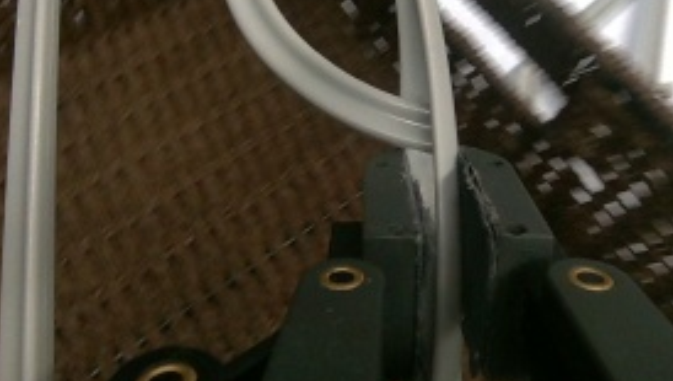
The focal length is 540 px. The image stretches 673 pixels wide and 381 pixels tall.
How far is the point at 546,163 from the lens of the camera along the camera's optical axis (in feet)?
0.721

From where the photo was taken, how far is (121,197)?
0.264 metres

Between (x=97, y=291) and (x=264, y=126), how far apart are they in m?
0.108

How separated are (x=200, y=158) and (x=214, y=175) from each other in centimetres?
1.2

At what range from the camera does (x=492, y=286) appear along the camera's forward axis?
0.252 feet

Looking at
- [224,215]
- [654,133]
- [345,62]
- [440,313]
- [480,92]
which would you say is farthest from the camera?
[345,62]

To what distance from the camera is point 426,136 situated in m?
0.105

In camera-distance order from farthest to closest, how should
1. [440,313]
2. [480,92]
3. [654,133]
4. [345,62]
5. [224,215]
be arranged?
[345,62]
[224,215]
[480,92]
[654,133]
[440,313]

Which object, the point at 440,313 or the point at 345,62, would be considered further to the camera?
the point at 345,62

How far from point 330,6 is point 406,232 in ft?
0.822

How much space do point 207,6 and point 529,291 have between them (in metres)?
0.279

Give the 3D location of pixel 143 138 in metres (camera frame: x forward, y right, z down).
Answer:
(0.276, -0.096, -0.026)

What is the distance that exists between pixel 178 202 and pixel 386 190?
0.629ft

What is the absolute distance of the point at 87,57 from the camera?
29.5 cm

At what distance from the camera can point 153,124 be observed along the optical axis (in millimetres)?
279

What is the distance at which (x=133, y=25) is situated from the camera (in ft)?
0.993

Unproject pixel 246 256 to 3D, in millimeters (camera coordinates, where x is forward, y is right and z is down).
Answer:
(255, -41, 31)

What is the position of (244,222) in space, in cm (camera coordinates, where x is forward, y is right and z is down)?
(26.0, -4.3, 1.5)

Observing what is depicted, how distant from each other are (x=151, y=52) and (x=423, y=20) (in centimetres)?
21.9

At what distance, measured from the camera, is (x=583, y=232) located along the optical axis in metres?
0.224

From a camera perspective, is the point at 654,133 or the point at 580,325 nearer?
the point at 580,325

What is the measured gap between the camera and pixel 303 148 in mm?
275

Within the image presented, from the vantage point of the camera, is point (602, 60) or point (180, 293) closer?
point (602, 60)
